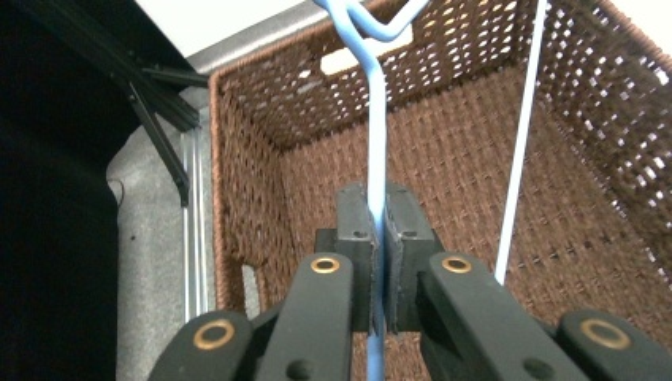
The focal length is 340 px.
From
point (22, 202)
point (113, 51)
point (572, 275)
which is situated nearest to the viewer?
point (572, 275)

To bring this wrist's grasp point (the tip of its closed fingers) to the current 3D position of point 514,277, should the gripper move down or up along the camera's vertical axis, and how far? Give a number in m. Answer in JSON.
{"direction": "down", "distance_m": 0.058}

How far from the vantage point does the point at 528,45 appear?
292mm

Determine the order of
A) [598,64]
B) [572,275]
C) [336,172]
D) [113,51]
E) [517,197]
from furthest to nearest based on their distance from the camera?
[113,51] → [336,172] → [517,197] → [572,275] → [598,64]

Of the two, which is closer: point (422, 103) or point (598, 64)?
point (598, 64)

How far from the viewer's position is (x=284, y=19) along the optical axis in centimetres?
124.5

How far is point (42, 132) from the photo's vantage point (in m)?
0.98

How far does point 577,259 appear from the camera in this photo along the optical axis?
0.24m

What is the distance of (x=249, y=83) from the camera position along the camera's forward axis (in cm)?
29.0

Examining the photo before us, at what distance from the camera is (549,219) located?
0.26 m

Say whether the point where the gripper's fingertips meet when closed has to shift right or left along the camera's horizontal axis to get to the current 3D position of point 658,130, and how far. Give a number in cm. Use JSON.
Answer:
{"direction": "right", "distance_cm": 17.2}

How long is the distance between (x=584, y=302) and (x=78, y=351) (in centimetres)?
108.4

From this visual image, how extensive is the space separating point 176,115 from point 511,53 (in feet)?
3.75

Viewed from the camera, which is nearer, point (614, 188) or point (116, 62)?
point (614, 188)

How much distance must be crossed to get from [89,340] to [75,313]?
3.21 inches

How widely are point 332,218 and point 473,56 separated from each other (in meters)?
0.20

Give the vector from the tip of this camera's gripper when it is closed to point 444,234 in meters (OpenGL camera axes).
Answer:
(0.080, -0.030, -0.169)

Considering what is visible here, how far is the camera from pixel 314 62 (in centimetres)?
28.7

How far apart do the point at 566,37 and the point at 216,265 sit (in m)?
0.28

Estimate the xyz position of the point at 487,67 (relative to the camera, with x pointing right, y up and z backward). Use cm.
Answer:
(14.7, 11.7, -32.8)

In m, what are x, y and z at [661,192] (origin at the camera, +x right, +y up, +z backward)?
(0.198, -0.002, -0.206)

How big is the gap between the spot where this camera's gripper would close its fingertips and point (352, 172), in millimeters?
222

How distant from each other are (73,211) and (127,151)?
0.37 metres

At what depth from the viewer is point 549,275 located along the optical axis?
0.810 feet

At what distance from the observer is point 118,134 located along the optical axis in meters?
1.21

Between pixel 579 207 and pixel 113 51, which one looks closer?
pixel 579 207

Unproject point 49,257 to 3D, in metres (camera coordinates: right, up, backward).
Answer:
(-0.735, -0.176, -0.878)
